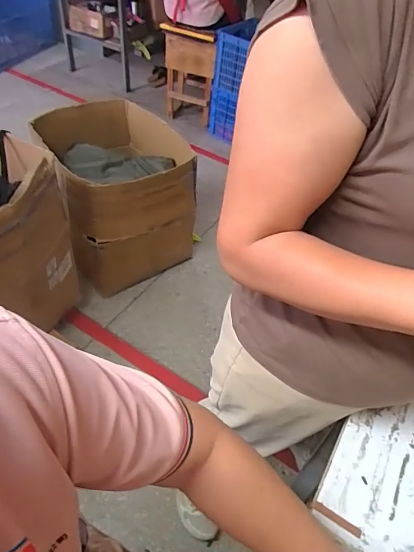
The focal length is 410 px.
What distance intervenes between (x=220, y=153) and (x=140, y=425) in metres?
2.181

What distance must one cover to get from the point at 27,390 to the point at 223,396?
444 mm

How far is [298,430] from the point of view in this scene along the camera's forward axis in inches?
25.28

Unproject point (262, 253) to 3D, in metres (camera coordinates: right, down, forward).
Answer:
(0.055, -0.022, 0.402)

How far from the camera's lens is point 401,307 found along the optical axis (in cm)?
35.4

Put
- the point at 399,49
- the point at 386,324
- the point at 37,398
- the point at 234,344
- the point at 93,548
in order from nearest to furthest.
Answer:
1. the point at 37,398
2. the point at 399,49
3. the point at 386,324
4. the point at 93,548
5. the point at 234,344

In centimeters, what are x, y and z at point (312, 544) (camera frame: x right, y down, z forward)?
(10.2, 26.1, 39.5)

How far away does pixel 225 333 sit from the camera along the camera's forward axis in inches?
24.51

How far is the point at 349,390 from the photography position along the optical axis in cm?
52.2

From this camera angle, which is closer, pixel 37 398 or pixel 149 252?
pixel 37 398

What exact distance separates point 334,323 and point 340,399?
0.416 ft

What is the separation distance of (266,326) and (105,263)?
3.510 feet

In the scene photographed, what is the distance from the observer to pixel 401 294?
35.5 cm

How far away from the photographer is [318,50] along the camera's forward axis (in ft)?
1.011

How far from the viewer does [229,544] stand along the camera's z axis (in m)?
1.095

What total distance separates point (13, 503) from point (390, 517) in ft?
1.582

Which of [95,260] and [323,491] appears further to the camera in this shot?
[95,260]

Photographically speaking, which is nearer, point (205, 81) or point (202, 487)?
point (202, 487)

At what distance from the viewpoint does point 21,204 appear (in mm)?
947

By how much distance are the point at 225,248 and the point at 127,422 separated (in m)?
0.199

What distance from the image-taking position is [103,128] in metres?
1.701

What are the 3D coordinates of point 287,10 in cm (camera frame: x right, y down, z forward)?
(6.2, -20.5, 31.5)

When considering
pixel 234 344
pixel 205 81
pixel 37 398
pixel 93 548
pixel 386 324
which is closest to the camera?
pixel 37 398
